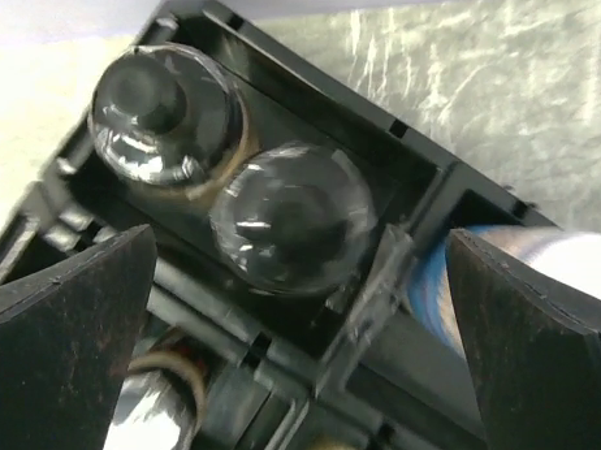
<question>how far ahead along the gripper direction is the black-lidded jar located at (x=168, y=115)</question>
<answer>4.6 cm from the fingertips.</answer>
<question>For alignment with the black-lidded jar located at (x=168, y=115), would you move the gripper left or right?</question>
<answer>Left, no doubt.</answer>
<question>gap between jaw tips and the black stepped plastic rack located at (x=289, y=386)?</question>
<answer>The fingertips are 10.0 cm from the black stepped plastic rack located at (x=289, y=386).</answer>
